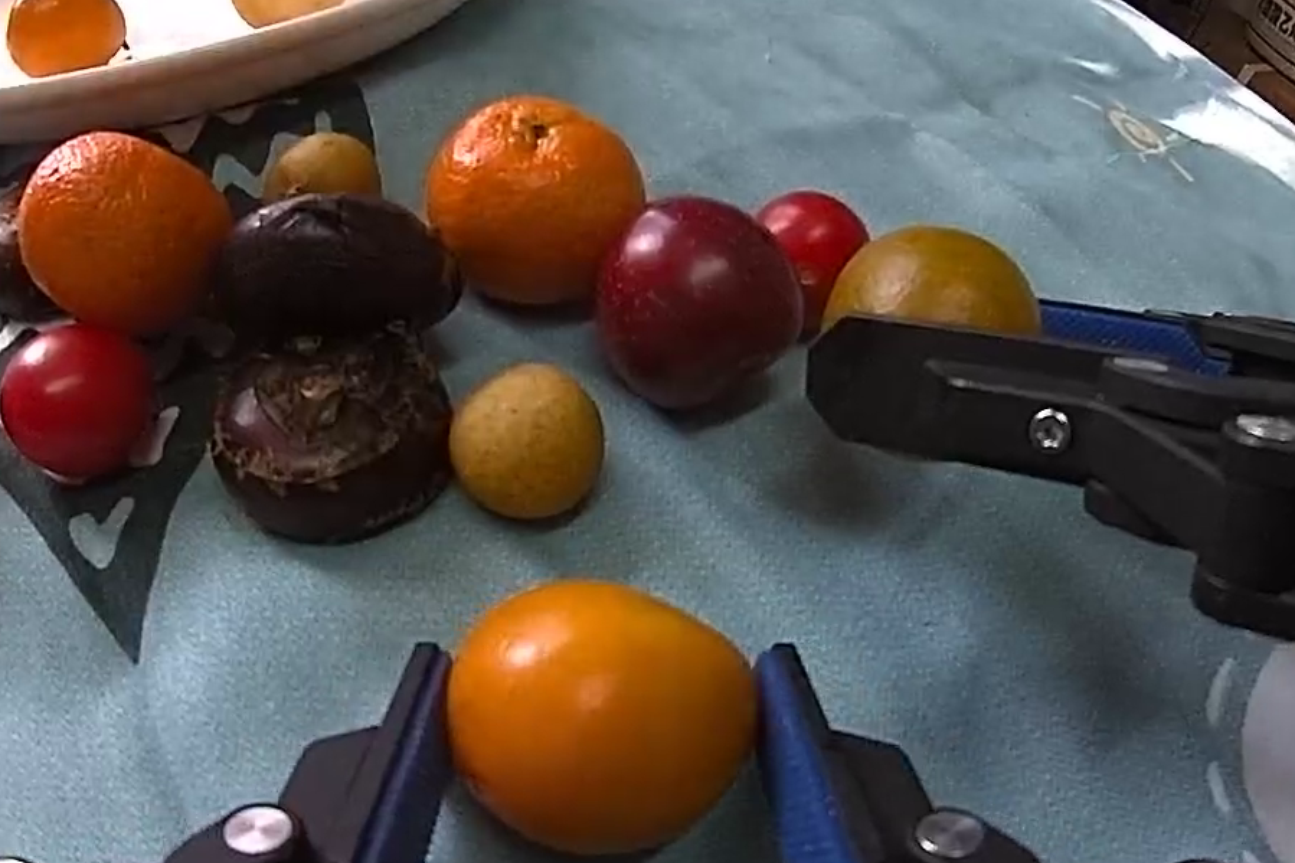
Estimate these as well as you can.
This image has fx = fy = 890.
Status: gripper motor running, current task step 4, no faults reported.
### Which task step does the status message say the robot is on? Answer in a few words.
Step 4

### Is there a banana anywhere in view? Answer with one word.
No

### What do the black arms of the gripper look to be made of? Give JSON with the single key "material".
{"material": "black plastic"}

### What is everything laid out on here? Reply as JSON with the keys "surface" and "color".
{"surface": "cloth-like table covering", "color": "dull blue-green"}

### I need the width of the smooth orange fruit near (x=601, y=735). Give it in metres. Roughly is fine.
0.04

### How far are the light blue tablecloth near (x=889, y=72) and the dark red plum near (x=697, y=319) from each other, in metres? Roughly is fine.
0.17

